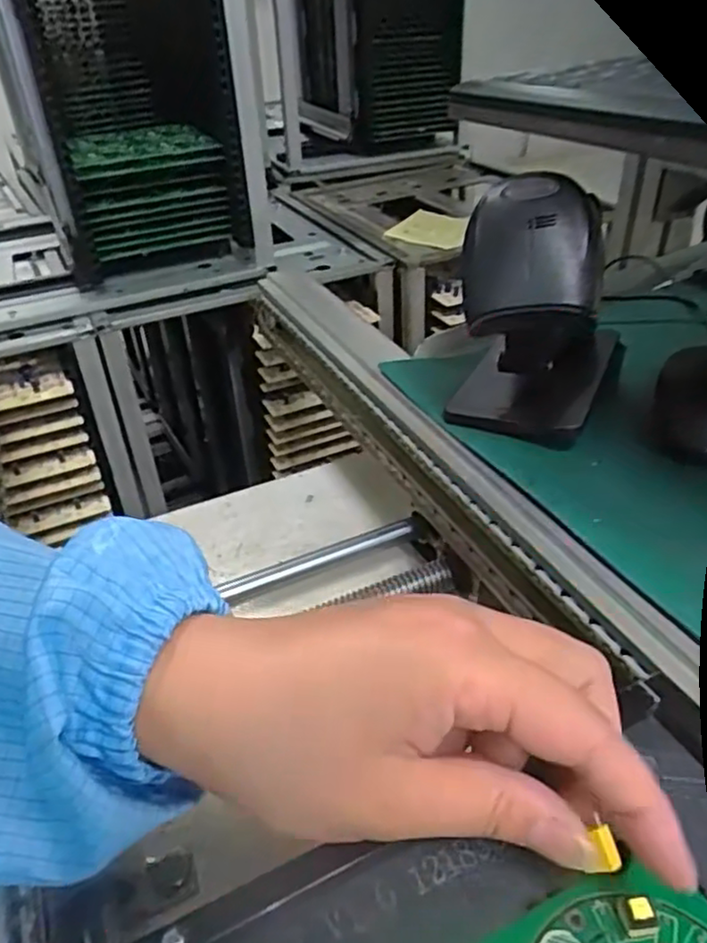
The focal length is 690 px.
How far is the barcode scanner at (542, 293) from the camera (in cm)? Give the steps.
Edges: (553, 173), (525, 441)
True span ≈ 14.7 cm
Span in pixels = √((553 − 525)² + (441 − 173)²) = 269 px
Depth = focal length × true span ÷ span in pixels = 690 × 14.7 ÷ 269 = 37.7 cm
